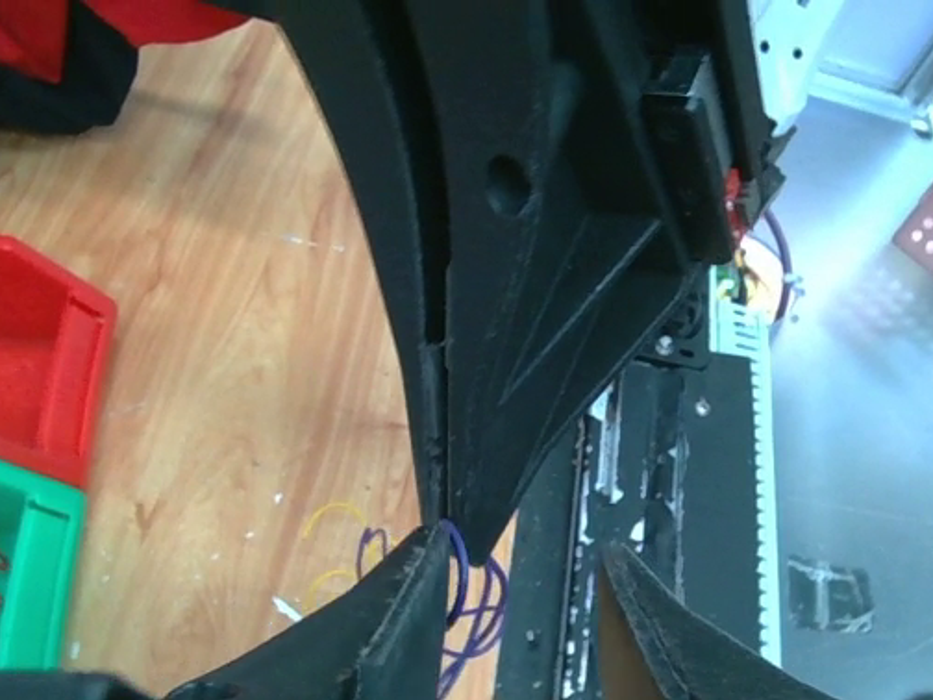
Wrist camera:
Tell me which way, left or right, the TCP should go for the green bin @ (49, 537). left
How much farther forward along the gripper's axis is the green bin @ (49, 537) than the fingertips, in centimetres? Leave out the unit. 12.7
